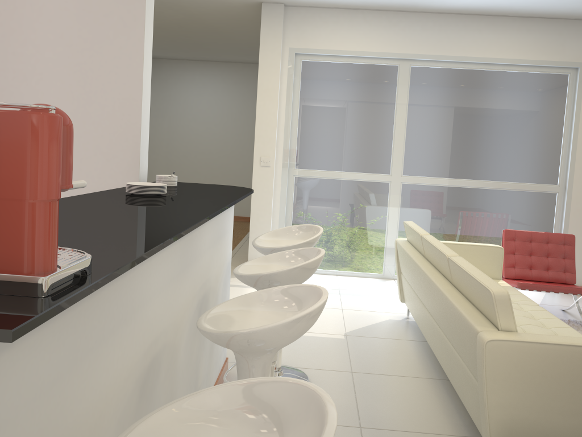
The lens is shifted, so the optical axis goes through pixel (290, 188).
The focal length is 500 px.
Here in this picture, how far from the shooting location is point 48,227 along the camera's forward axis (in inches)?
34.4

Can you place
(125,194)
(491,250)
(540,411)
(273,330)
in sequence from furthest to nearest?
(491,250)
(125,194)
(540,411)
(273,330)

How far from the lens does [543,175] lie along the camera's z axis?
5.98 meters

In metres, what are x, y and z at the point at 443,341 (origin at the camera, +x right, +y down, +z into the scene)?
(0.93, 0.92, 3.05)

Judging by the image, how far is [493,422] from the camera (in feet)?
7.15

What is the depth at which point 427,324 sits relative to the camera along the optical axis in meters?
3.53

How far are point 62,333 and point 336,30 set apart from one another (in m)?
5.41

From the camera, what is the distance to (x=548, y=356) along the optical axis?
214 centimetres

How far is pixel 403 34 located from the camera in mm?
5887

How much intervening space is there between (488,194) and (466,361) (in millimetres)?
3874

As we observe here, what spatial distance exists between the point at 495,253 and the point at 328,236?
6.99 ft

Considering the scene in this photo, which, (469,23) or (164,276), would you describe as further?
(469,23)

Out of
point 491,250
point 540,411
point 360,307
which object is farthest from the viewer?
point 360,307

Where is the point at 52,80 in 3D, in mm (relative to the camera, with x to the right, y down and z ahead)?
(-1544, -699, 3251)

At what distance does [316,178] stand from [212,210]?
402 cm

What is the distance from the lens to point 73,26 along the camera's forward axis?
3218 mm

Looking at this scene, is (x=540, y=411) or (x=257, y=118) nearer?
(x=540, y=411)

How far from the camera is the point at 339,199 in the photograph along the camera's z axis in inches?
241

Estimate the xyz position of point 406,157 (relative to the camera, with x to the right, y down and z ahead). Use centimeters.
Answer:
(139, -38, 605)

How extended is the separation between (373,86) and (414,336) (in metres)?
3.04

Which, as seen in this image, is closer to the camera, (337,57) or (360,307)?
(360,307)

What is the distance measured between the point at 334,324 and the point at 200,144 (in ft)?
21.6

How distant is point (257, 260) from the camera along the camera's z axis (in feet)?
8.56
